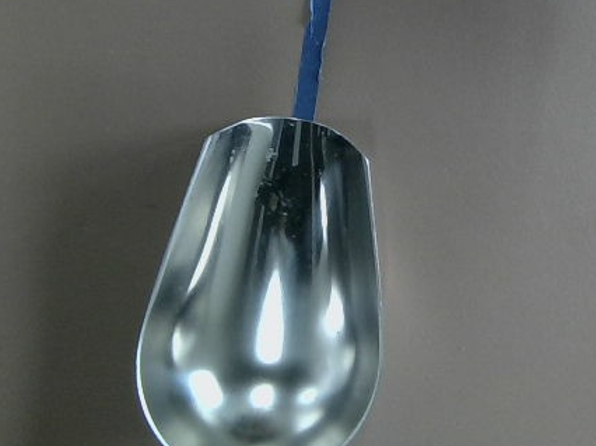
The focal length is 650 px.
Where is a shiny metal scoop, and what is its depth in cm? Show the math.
Position in the image: (258, 364)
Opposite edges: (151, 296), (379, 296)
Size in pixels = 379 - 151 = 228 px
Physical size ≈ 9.6 cm
Distance = focal length × physical size / size in pixels = 650 × 9.6 / 228 = 27.4 cm
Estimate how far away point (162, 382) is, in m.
0.26
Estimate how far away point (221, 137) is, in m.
0.28
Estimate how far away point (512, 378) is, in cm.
30.8
